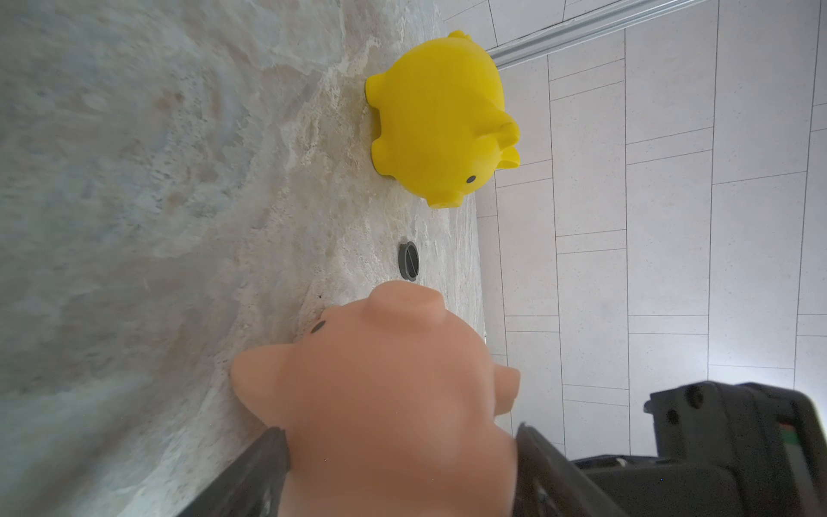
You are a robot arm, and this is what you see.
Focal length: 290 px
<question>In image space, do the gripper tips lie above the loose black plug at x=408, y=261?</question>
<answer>no</answer>
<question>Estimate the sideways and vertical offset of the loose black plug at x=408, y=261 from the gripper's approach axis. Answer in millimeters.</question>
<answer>right 7, down 32</answer>
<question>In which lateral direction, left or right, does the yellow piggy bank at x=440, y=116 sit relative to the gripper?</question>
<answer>right</answer>
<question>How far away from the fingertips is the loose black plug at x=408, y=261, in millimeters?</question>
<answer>199</answer>
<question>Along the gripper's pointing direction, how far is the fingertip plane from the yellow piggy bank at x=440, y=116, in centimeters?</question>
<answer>17.0</answer>
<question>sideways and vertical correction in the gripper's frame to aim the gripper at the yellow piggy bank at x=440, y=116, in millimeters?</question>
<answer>right 29, up 87</answer>
